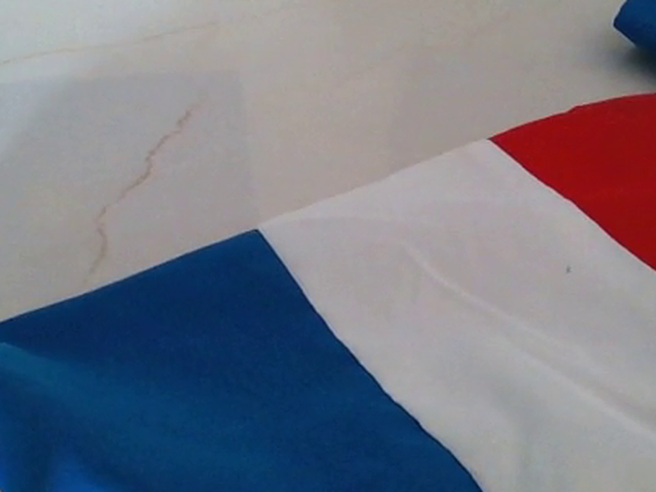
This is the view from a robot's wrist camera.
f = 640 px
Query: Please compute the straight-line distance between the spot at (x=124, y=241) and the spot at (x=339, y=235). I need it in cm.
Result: 7.4
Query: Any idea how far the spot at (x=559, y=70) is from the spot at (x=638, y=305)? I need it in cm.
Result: 14.4
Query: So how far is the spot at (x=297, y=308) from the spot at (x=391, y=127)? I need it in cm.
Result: 10.5
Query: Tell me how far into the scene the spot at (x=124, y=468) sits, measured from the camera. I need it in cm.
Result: 13.7
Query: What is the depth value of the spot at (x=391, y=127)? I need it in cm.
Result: 25.7
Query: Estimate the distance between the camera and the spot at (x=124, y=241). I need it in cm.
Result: 21.9
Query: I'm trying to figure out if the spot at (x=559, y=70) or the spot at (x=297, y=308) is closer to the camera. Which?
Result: spot at (x=297, y=308)
